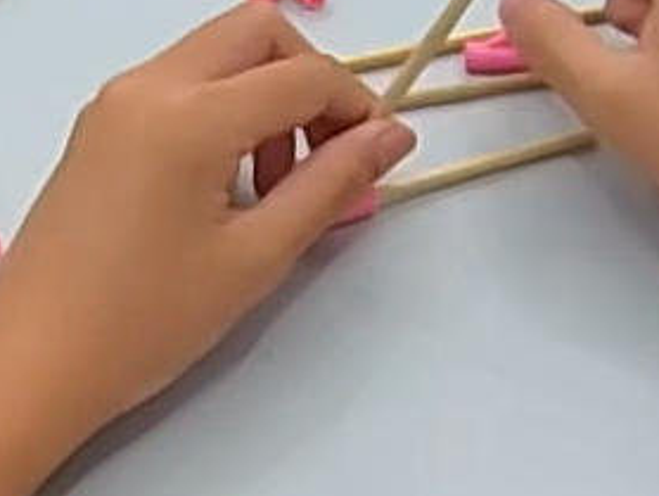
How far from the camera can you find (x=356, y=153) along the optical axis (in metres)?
0.381

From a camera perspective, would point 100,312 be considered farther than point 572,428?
No

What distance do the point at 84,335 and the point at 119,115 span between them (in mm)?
58

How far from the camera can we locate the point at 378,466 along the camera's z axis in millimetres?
377

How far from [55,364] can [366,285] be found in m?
0.100

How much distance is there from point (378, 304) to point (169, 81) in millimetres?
90

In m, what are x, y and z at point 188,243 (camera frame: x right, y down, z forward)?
(-0.035, -0.001, 0.346)

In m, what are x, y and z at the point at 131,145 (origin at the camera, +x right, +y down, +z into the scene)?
(-0.050, -0.026, 0.350)

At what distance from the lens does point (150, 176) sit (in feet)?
1.136

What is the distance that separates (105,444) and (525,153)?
0.506 ft

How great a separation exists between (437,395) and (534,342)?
0.102 feet

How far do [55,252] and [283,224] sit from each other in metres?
0.058

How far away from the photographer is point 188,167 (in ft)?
1.136

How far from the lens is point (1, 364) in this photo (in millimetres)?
339

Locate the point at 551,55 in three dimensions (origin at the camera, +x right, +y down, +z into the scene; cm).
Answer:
(6.2, -5.4, 38.8)

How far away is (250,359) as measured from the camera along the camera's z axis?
0.386 m

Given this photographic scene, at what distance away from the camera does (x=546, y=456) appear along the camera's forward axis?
14.86 inches

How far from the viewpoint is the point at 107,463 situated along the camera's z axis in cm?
36.2

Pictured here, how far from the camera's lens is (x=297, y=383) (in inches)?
15.13
